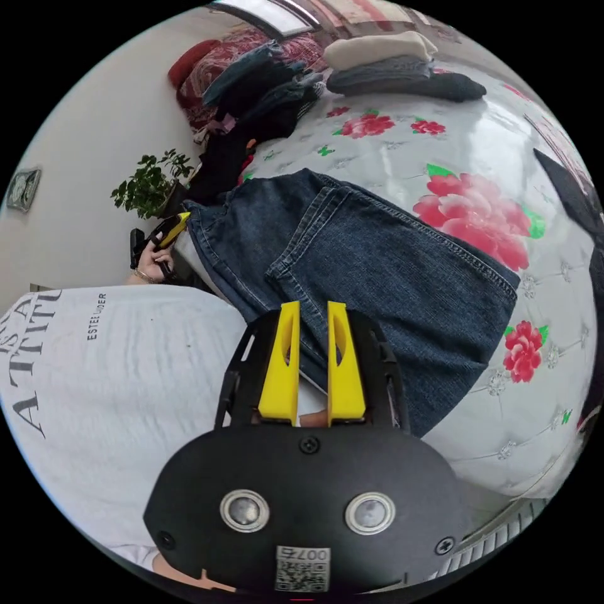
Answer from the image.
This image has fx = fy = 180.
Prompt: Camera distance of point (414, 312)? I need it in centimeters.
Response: Maybe 17 centimeters.

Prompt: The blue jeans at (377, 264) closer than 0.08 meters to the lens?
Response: No

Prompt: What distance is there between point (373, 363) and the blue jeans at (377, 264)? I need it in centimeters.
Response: approx 16 centimeters

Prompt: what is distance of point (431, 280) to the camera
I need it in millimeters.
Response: About 169 millimeters from the camera.

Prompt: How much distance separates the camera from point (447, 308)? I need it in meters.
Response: It's roughly 0.15 meters from the lens.

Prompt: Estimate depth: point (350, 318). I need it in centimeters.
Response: I'd estimate 10 centimeters.

